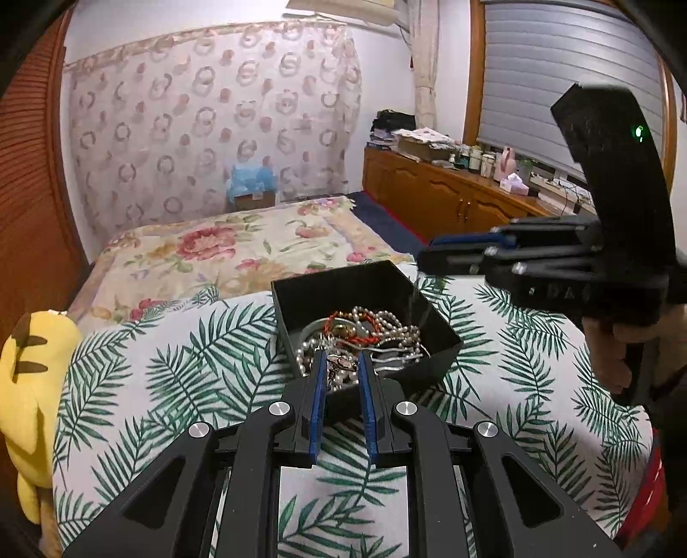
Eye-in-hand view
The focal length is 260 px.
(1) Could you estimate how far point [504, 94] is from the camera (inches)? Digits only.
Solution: 46.2
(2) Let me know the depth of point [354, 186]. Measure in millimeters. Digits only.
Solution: 2234
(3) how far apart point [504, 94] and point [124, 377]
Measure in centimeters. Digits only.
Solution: 220.9
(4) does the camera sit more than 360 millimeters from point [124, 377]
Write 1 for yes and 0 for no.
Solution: 0
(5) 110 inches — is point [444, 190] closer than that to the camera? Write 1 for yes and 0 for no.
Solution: 1
